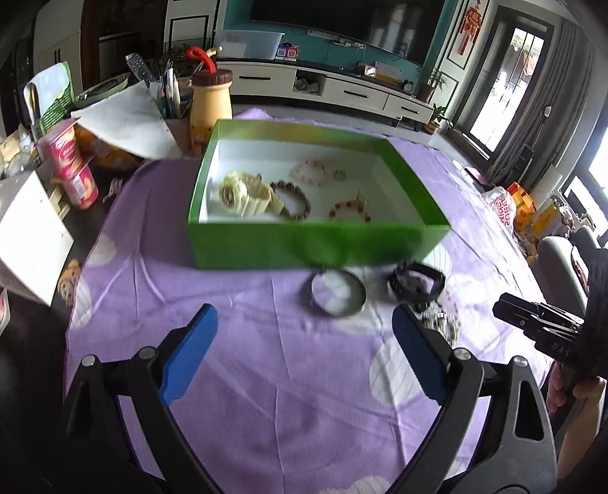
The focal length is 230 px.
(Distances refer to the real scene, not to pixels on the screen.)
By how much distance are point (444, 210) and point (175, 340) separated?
46.3 centimetres

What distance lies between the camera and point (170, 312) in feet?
0.597

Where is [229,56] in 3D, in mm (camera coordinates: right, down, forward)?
(-531, -1312, 1218)

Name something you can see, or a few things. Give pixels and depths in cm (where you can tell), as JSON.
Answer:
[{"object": "box", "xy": [315, 243], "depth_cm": 20.9}, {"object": "bangle", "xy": [338, 296]}, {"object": "cloth", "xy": [266, 380], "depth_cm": 16.8}]

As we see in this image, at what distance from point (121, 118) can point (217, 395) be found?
15.54 inches

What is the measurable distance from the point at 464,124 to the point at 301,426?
3388mm

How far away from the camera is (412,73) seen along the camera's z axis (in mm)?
1716

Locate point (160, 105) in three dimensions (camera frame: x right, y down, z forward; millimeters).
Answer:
(-238, -224, 285)

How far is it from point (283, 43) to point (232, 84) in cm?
52.4

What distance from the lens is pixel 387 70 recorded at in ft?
5.534

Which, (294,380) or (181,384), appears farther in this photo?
(294,380)

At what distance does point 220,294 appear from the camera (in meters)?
0.207

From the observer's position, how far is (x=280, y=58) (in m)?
1.362

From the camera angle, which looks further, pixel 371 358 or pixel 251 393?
pixel 371 358

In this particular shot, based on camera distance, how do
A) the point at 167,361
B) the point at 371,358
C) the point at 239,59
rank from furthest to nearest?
the point at 239,59, the point at 371,358, the point at 167,361

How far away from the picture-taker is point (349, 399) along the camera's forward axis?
0.556ft

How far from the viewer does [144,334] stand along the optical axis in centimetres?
16.2

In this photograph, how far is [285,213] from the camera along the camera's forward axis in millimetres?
285
